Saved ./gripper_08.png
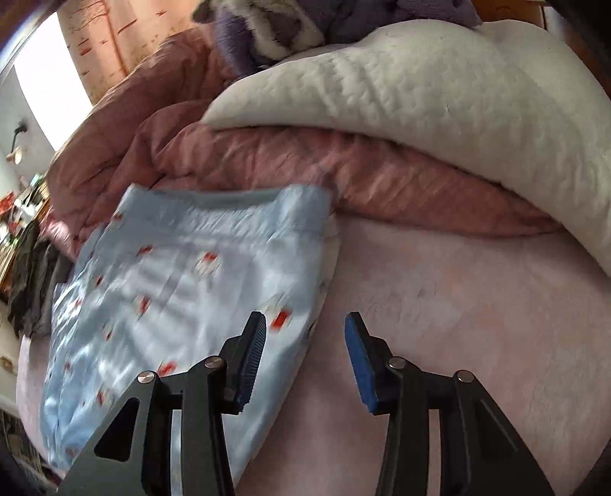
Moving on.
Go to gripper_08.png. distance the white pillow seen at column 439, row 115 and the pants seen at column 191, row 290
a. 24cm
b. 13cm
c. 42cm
a
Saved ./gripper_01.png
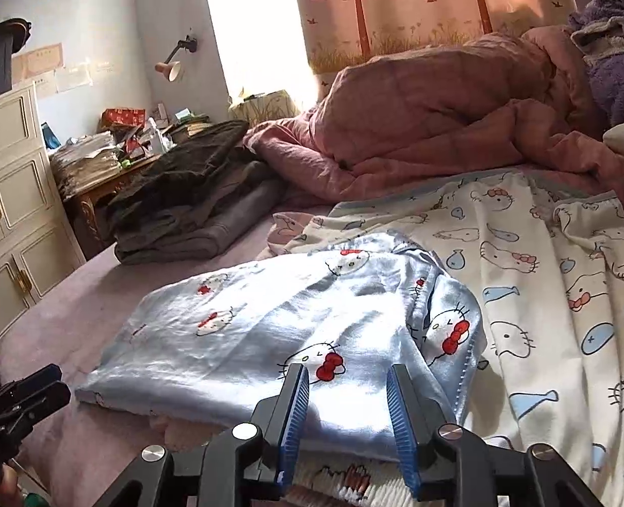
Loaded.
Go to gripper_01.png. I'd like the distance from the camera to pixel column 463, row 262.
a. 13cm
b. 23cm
b
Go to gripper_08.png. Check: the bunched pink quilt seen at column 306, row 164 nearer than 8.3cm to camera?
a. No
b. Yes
a
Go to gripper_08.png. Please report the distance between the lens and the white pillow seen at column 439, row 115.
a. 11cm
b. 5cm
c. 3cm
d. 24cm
a
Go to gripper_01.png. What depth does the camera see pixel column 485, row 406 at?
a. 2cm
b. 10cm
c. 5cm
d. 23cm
b
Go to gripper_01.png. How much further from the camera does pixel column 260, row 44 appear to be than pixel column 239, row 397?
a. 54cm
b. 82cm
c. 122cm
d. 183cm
c
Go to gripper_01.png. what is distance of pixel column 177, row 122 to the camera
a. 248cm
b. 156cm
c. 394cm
b
